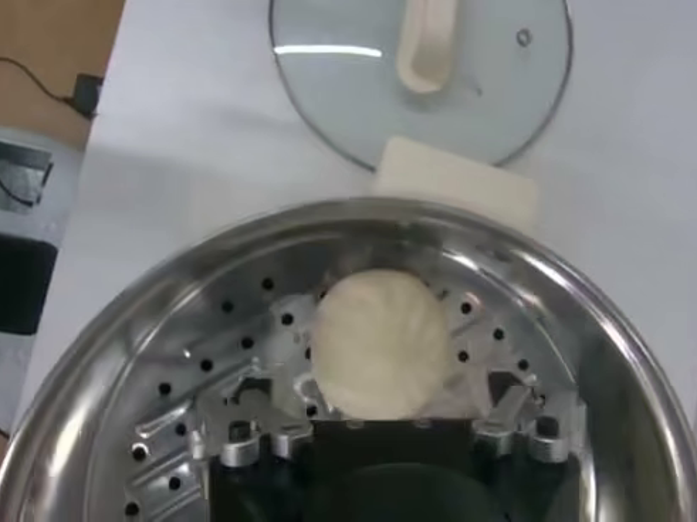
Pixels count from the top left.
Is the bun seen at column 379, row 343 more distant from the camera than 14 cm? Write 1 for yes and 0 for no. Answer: 1
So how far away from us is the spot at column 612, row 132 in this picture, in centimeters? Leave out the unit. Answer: 44
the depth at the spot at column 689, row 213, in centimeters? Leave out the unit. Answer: 45
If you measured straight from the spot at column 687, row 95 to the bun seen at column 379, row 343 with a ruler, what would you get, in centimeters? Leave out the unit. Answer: 44
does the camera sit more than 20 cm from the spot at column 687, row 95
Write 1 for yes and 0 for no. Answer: 1
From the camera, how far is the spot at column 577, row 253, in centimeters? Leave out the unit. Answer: 43
